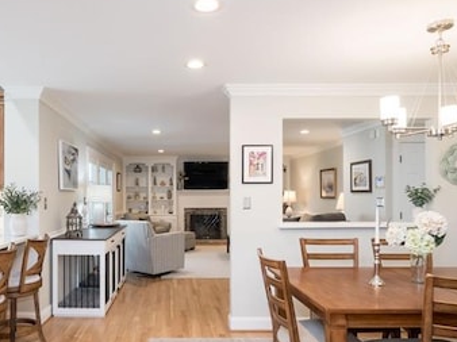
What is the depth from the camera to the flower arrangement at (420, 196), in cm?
401.6
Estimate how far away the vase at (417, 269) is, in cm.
253.5
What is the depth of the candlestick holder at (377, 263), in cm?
255.7
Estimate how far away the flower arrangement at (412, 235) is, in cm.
242.6
